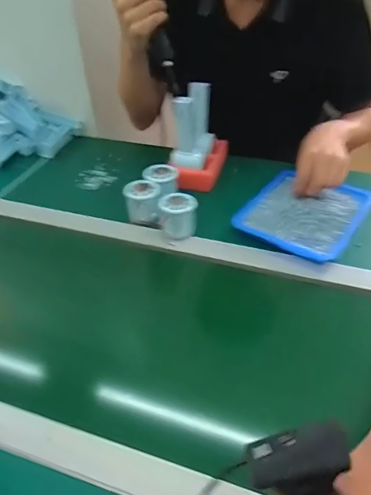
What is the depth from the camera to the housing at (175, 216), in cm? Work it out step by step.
Edge pixels: (177, 192), (177, 240)
Actual size across the view ≈ 8.0 cm
Size in pixels = 240 - 192 = 48 px
Focal length ≈ 400 px
Distance from the camera = focal length × actual size / size in pixels = 400 × 8.0 / 48 = 66.7 cm
